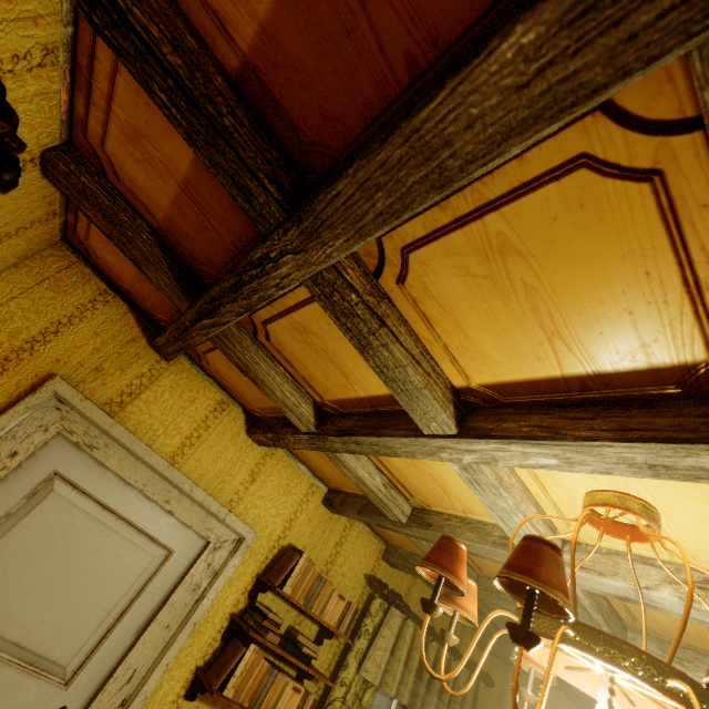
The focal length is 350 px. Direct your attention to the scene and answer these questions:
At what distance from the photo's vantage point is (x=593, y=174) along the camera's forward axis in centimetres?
62

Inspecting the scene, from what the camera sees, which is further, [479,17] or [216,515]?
[216,515]

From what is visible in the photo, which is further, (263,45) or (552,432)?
(552,432)

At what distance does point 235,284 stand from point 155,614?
2.05m

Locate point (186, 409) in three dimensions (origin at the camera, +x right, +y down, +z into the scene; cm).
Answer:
(-108, 35, 228)

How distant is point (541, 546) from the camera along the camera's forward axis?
0.79 meters

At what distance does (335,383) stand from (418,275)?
78 cm

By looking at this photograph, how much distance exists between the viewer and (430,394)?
1125 millimetres

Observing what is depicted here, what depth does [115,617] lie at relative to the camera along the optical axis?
1947mm

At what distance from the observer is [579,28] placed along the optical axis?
0.43 meters

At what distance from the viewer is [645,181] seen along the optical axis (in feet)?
1.94

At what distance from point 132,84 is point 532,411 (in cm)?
149

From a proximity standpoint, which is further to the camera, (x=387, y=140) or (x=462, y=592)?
(x=462, y=592)

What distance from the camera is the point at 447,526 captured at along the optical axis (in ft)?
6.36

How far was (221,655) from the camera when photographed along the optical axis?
209 cm

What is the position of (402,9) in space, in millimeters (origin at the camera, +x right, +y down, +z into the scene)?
(81, -579, 595)

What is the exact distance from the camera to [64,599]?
182 cm

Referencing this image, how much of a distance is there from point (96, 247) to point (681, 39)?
231 centimetres

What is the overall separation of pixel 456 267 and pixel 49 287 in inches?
86.5

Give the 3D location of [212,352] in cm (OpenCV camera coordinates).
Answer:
(-84, -1, 210)

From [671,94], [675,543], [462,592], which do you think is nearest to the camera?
[671,94]

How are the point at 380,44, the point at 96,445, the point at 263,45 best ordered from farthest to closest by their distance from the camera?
the point at 96,445
the point at 263,45
the point at 380,44

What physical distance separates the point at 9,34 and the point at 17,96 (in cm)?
21
